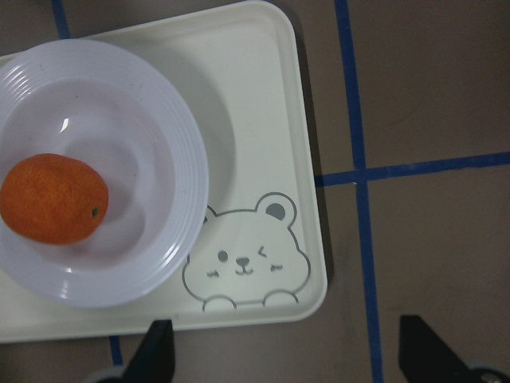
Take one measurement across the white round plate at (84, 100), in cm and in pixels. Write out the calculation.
Actual span ≈ 22.0 cm
Edges: (103, 43), (103, 306)
Span in the image = 306 - 43 = 263 px
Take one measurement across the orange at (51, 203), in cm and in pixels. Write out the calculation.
Actual span ≈ 6.6 cm
Edges: (40, 241), (66, 156)
Span in the image = sqrt((66 - 40)^2 + (241 - 156)^2) = 89 px
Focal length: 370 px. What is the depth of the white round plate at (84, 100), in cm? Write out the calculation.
Depth = focal length * actual span / span in the image = 370 * 22.0 / 263 = 31.0 cm
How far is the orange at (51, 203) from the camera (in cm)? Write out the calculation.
Depth = focal length * actual span / span in the image = 370 * 6.6 / 89 = 27.4 cm
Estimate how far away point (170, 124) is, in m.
0.30
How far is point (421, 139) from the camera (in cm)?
29.6
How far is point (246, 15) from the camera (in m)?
0.30
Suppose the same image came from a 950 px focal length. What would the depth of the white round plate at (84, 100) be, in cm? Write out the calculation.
Depth = focal length * actual span / span in the image = 950 * 22.0 / 263 = 79.5 cm
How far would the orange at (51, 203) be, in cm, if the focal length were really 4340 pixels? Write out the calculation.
Depth = focal length * actual span / span in the image = 4340 * 6.6 / 89 = 321.8 cm
